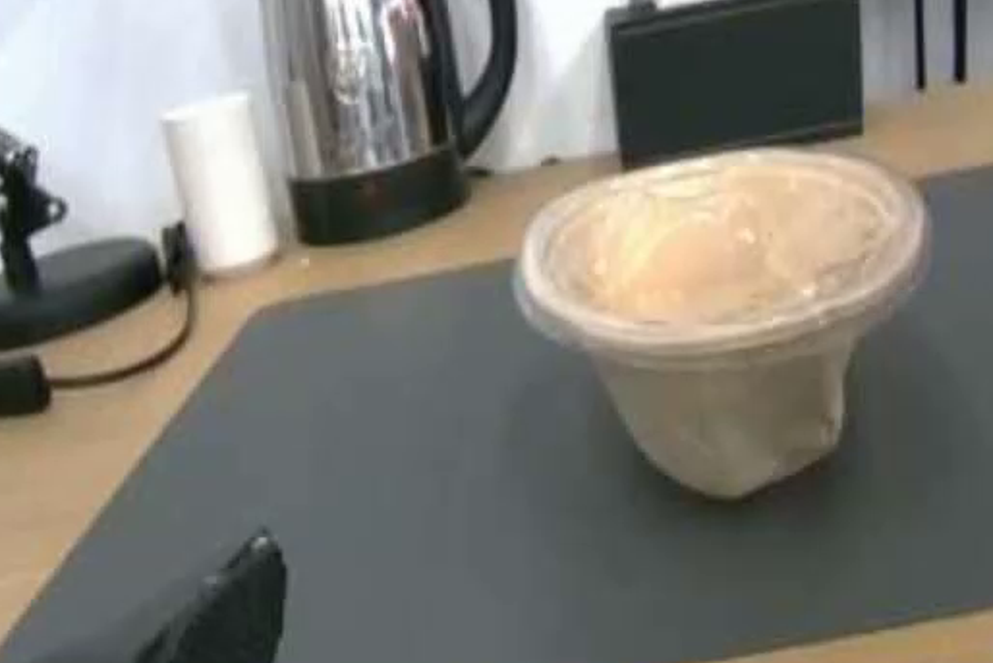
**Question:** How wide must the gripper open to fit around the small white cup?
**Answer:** 6.4 cm

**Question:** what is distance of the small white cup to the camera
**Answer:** 68.6 cm

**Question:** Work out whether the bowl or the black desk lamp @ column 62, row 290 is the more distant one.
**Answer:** the black desk lamp

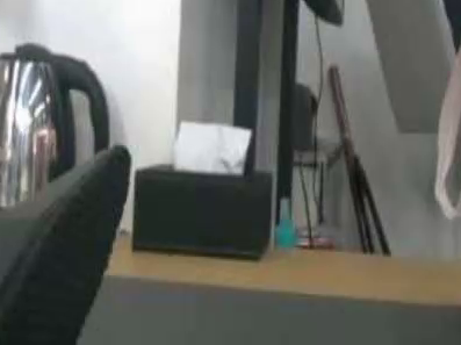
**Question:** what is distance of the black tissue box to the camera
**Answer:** 86.3 cm

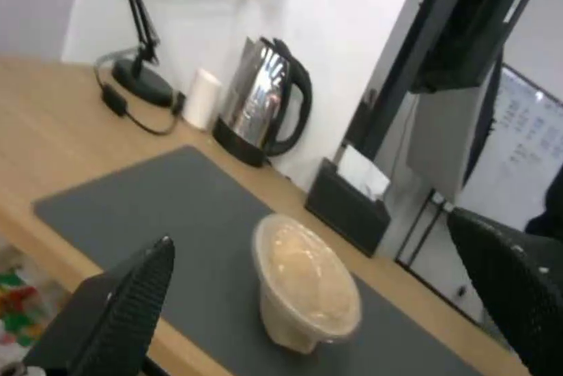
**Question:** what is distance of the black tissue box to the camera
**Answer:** 80.9 cm

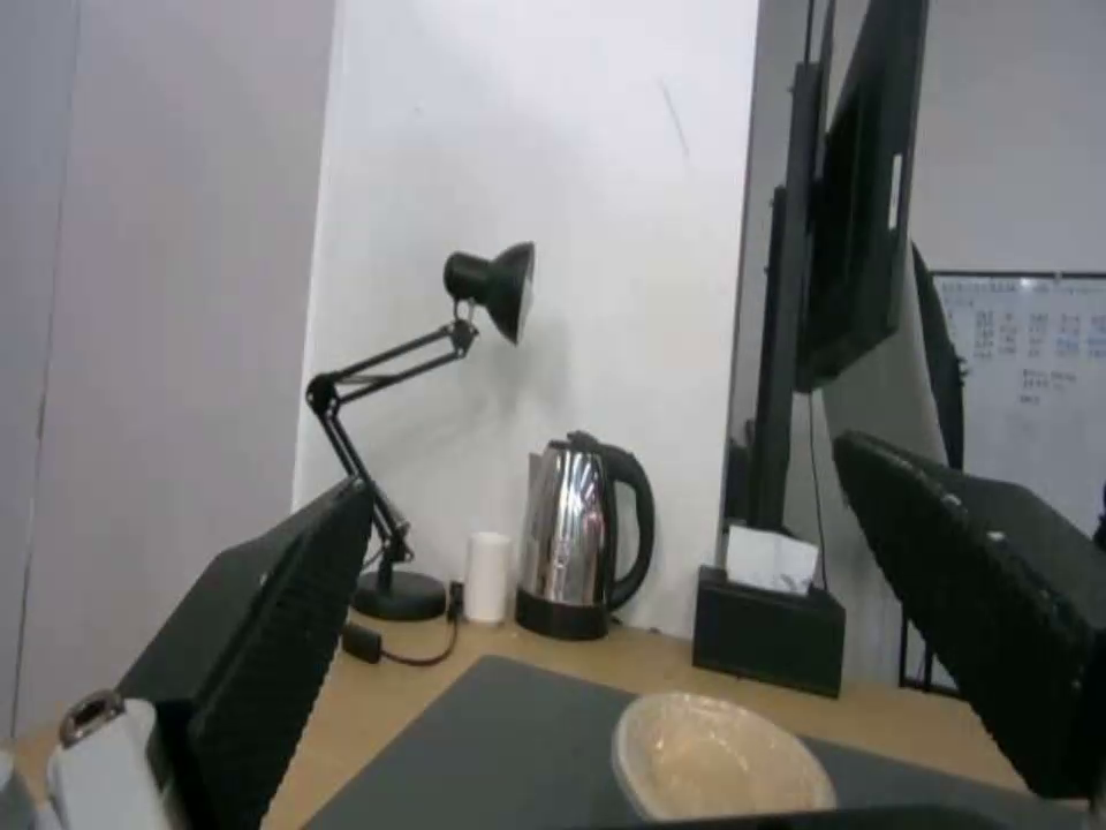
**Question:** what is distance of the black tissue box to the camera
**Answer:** 77.6 cm

